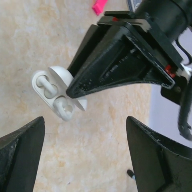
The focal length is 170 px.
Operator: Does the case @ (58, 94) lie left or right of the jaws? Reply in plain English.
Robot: The case @ (58, 94) lies to the gripper's left.
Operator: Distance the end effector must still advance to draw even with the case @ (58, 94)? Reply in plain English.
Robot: The forward offset of the case @ (58, 94) from the gripper's fingertips along the gripper's axis is 4.1 centimeters.
